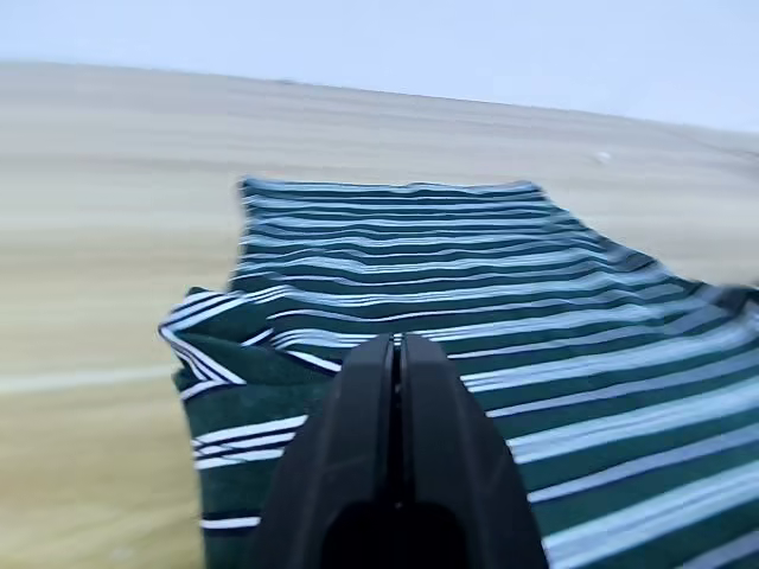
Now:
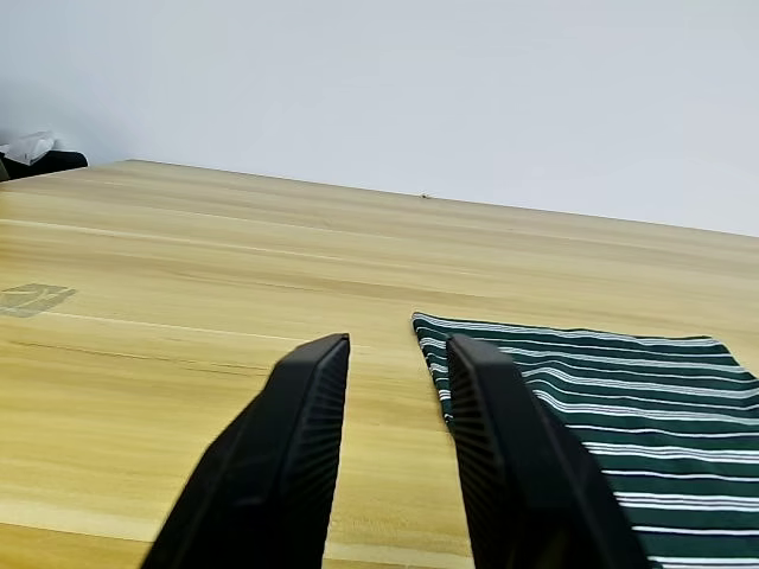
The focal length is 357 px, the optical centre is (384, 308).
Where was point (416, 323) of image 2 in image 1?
[243, 185]
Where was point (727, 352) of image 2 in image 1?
[543, 193]
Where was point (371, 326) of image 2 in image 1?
[188, 198]
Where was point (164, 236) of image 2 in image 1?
out of view
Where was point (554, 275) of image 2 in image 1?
[405, 147]
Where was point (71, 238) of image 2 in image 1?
out of view
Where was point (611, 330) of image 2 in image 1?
[447, 182]
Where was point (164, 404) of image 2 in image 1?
out of view
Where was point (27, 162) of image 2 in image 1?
out of view
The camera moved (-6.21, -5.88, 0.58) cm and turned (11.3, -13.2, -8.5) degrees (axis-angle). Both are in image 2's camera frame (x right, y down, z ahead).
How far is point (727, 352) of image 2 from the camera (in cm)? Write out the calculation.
Match in image 1: (543, 193)
Lens distortion: small
Corrected for the turn = (543, 193) rotated by (-11.3, 13.2, 8.5) degrees = (658, 289)
Shift in x = 658 − 727 = -69 px
Pixels from centre = 658 − 384 = 274 px
Depth = (focal length × move right − pixels from centre × move ahead) ÷ shift = (357 × (-6.21) − 274 × 0.58) ÷ (-69) = (-2216.97 − 158.92) ÷ (-69) = -2375.89 ÷ (-69) = 34.4 cm
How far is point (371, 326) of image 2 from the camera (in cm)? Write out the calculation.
Match in image 1: (188, 198)
Lens distortion: small
Corrected for the turn = (188, 198) rotated by (-11.3, 13.2, 8.5) degrees = (301, 259)
Shift in x = 301 − 371 = -70 px
Pixels from centre = 301 − 384 = -83 px
Depth = (focal length × move right − pixels from centre × move ahead) ÷ shift = (357 × (-6.21) − (-83) × 0.58) ÷ (-70) = (-2216.97 − (-48.14)) ÷ (-70) = -2168.83 ÷ (-70) = 31.0 cm
